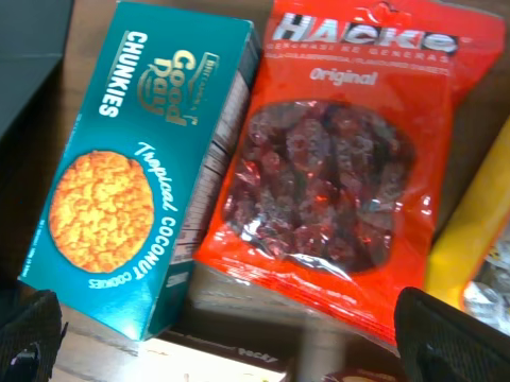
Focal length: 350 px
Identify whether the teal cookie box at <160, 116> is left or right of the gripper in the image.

left

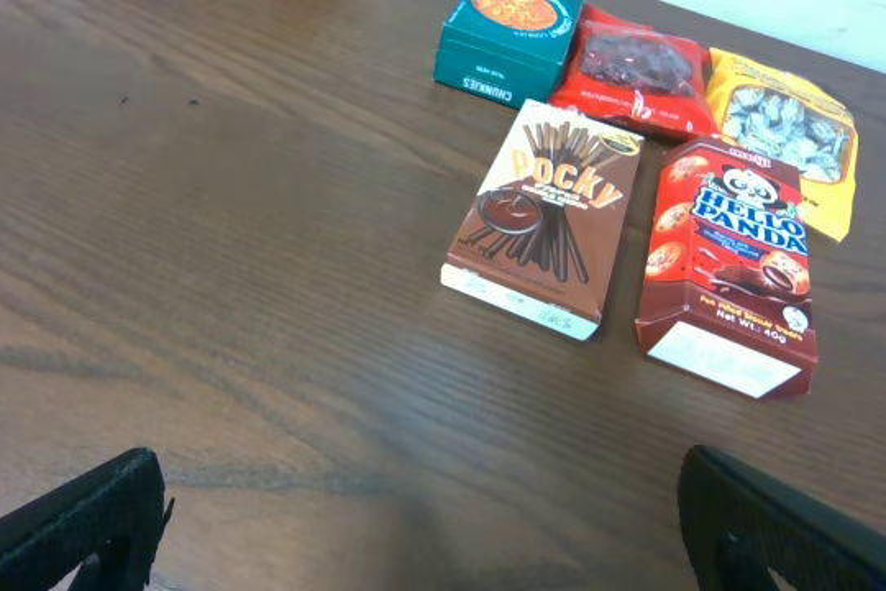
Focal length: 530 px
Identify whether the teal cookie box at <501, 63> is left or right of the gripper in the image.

right

